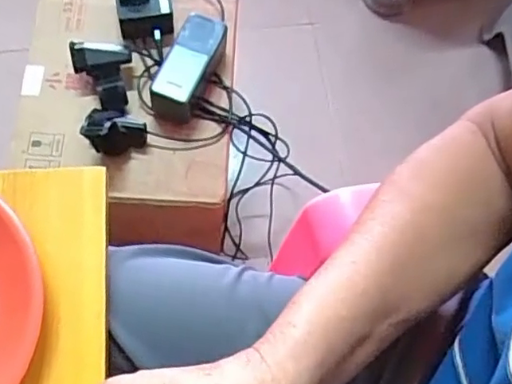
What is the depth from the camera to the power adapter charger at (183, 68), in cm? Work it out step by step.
Opposite edges: (213, 18), (162, 118)
Real size across the line of sight ~ 14.4 cm
Size in the image = sqrt((213 - 162)**2 + (118 - 18)**2) = 112 px
Focal length ~ 570 px
Distance = focal length * real size / size in the image = 570 * 14.4 / 112 = 73.3 cm
